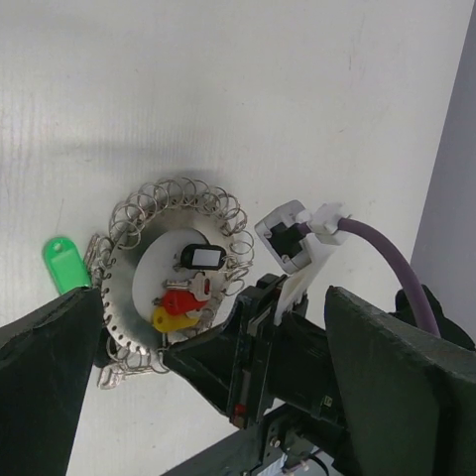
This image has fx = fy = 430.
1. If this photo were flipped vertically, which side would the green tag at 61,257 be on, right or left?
Left.
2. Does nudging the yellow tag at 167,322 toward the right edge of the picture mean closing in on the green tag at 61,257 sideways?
No.
